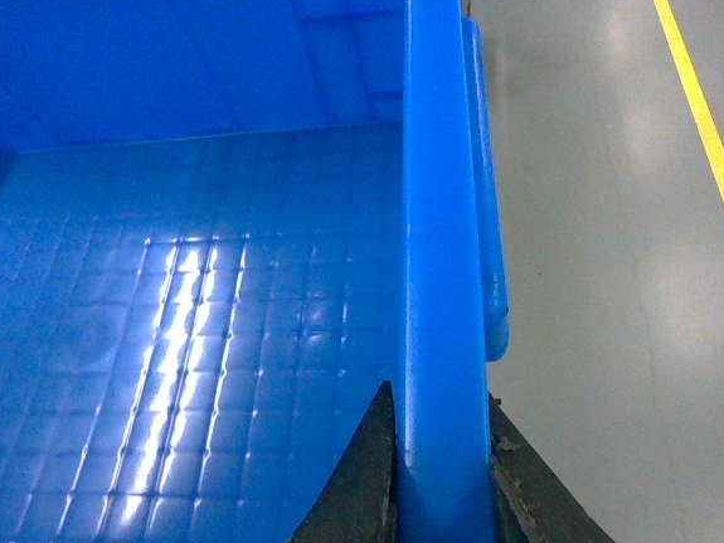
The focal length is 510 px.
<question>Give the 3D distance separating pixel <226, 355> and pixel <229, 364>. [cm]</question>
<answer>0.6 centimeters</answer>
<question>Give the 3D distance separating pixel <271, 391> and pixel <353, 77>.
Options: 18.5 centimeters | 32.6 centimeters | 57.2 centimeters | 10.6 centimeters</question>
<answer>18.5 centimeters</answer>
<question>Give the 3D distance separating pixel <424, 371> and pixel <61, 337>.
Options: 17.2 centimeters | 29.3 centimeters</question>
<answer>29.3 centimeters</answer>
<question>Pixel <229, 364> farther than pixel <424, 371> by?
Options: 18.7 centimeters | 12.7 centimeters</question>
<answer>18.7 centimeters</answer>
<question>What depth does the camera see pixel <61, 337> at?
Options: 30.7 centimeters | 47.9 centimeters | 74.6 centimeters</question>
<answer>30.7 centimeters</answer>
<question>depth of pixel <353, 77>
Options: 29.9 centimeters | 49.9 centimeters</question>
<answer>29.9 centimeters</answer>
